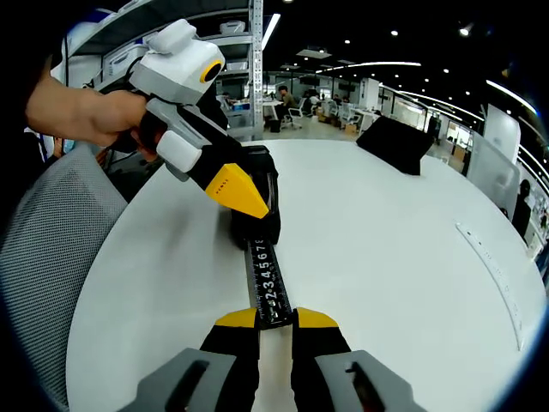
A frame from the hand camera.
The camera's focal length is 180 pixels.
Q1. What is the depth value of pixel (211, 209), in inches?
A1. 9.7in

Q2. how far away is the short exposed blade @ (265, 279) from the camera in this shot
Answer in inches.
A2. 5.4in

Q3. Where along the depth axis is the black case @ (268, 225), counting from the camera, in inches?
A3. 6.9in

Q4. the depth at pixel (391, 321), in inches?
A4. 4.5in

